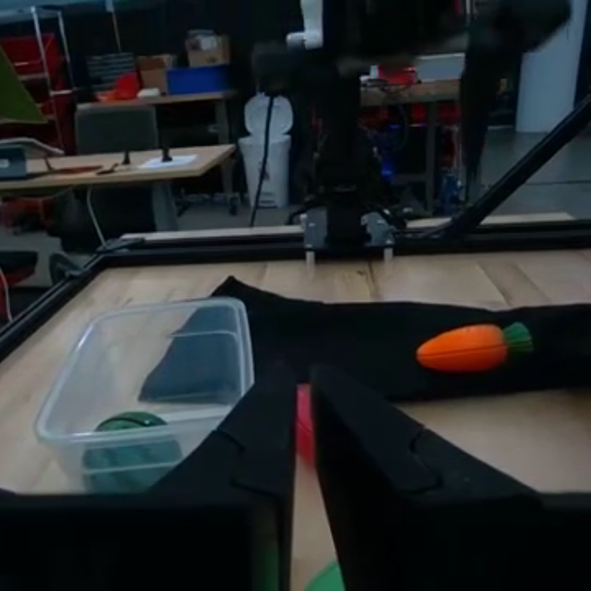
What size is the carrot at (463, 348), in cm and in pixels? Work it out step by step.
Real span ≈ 9.2 cm
Edges: (417, 348), (531, 348)
Apparent span = 531 - 417 = 114 px
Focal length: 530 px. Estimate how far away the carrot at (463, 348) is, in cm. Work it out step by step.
Distance from the camera = focal length · real span / apparent span = 530 · 9.2 / 114 = 42.8 cm
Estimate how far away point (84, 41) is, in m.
4.93
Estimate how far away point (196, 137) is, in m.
5.00
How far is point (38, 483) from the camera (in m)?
0.38
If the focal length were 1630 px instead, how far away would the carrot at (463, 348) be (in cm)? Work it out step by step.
Distance from the camera = focal length · real span / apparent span = 1630 · 9.2 / 114 = 131.5 cm
